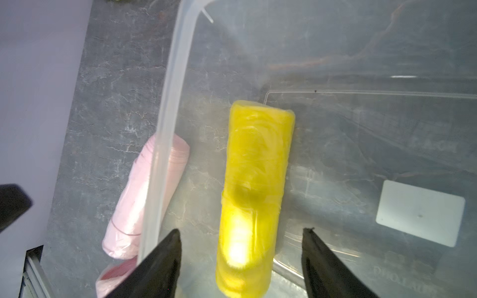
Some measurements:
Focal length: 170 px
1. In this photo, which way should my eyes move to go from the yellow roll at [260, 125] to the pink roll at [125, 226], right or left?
left
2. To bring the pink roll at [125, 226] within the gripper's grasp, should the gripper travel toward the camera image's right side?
no
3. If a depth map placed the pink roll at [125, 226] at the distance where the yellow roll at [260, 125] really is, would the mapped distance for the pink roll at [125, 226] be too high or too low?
too low
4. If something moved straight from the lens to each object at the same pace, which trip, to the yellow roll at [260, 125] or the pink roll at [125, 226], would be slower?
the pink roll
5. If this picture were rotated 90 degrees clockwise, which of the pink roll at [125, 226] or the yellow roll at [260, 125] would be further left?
the pink roll
